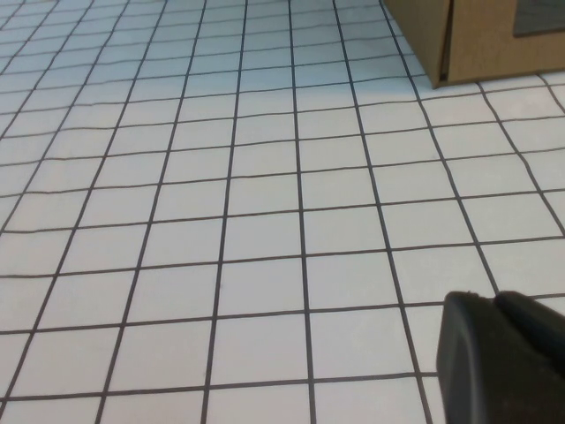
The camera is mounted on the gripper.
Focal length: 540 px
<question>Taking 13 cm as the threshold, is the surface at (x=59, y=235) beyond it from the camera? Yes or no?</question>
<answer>yes</answer>
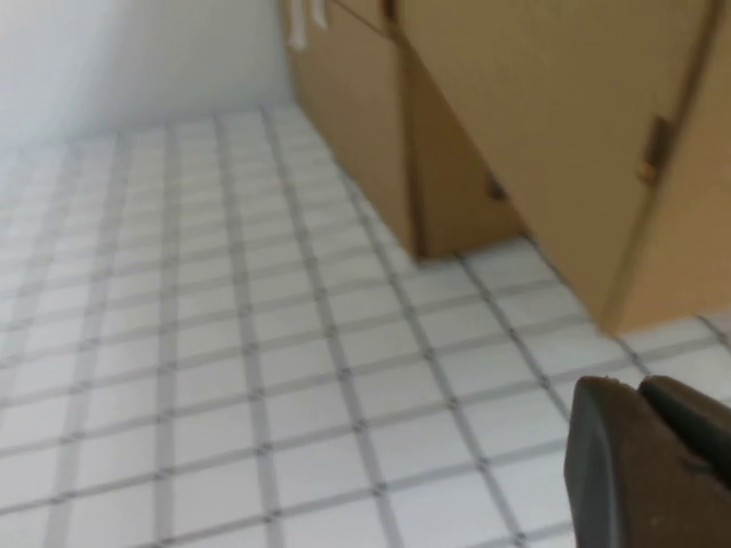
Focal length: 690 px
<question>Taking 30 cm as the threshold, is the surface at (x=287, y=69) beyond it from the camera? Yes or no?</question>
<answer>yes</answer>
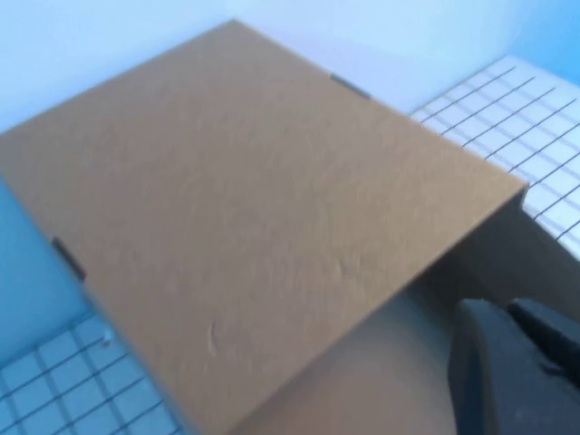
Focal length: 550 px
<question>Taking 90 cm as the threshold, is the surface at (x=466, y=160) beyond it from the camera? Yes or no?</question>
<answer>no</answer>
